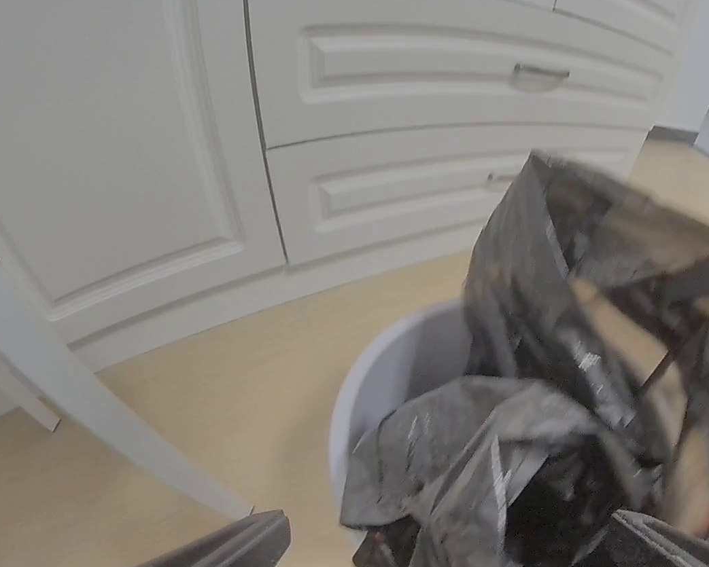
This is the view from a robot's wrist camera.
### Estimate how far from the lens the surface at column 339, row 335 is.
I'd estimate 0.549 m.

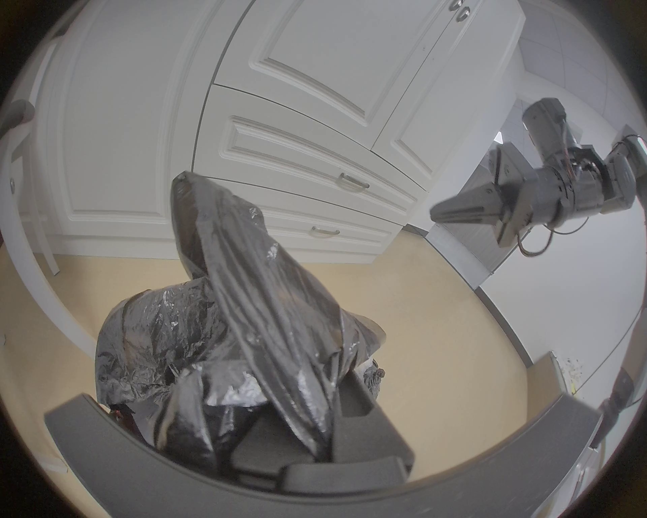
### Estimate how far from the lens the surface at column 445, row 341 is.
I'd estimate 0.705 m.

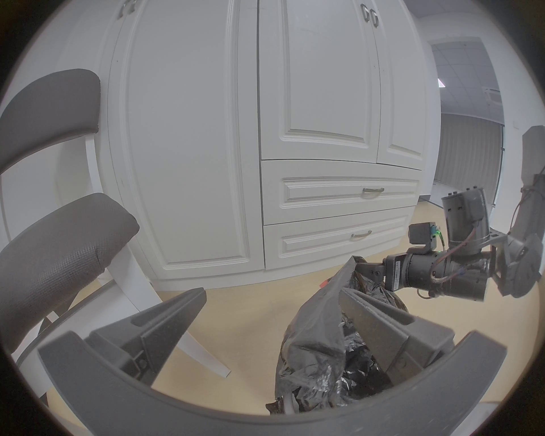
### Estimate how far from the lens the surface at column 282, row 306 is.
I'd estimate 0.454 m.

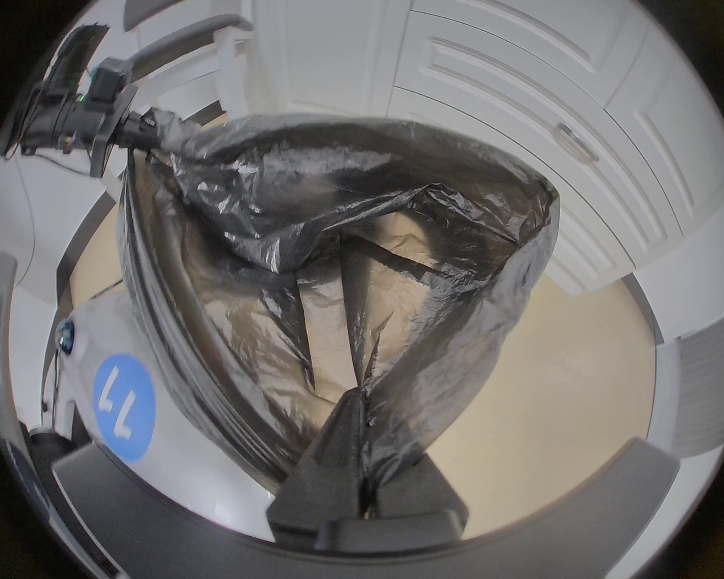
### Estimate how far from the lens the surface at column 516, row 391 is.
I'd estimate 0.357 m.

